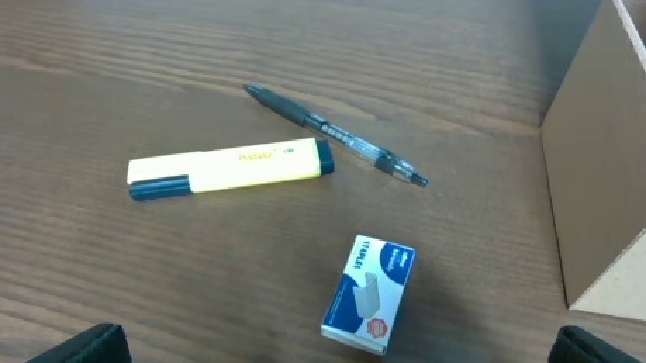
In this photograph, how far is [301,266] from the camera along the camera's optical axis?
239mm

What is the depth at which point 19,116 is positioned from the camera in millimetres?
311

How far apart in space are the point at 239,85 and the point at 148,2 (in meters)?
0.147

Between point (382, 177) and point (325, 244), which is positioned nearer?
point (325, 244)

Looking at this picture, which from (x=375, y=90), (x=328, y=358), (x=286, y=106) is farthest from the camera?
(x=375, y=90)

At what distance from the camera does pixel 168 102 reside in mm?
320

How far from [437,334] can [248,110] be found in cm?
18.9

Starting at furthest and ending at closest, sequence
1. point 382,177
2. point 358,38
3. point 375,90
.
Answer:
point 358,38 > point 375,90 > point 382,177

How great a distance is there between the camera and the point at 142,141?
29.6 centimetres

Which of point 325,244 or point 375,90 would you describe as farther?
point 375,90

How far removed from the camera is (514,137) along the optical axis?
300 millimetres

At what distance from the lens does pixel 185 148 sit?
0.957ft

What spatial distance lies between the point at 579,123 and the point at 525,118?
7.2 centimetres

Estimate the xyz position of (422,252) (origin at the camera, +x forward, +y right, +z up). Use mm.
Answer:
(244, 54, -38)

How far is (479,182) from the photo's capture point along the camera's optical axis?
0.904ft

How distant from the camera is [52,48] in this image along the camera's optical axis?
1.182ft

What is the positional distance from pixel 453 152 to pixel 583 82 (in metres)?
0.082

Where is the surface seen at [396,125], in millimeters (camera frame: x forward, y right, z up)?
(306, 49, 37)

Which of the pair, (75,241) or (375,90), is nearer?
(75,241)

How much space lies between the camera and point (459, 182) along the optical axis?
0.275 m

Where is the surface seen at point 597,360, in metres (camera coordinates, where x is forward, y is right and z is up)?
(0.077, 0.048, -0.031)

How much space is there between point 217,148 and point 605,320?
237mm

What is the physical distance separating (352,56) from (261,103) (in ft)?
0.280
